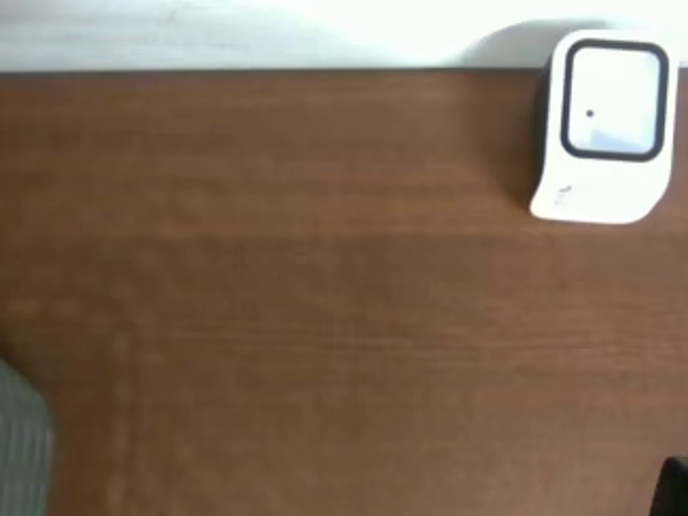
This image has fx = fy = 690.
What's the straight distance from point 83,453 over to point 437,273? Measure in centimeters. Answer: Roughly 29.4 cm.
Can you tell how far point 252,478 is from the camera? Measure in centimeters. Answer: Roughly 48.5 cm.
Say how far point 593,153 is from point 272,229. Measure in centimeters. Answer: Roughly 24.8 cm.
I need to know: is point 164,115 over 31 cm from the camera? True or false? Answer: True.
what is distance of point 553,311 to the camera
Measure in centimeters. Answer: Roughly 53.1 cm.
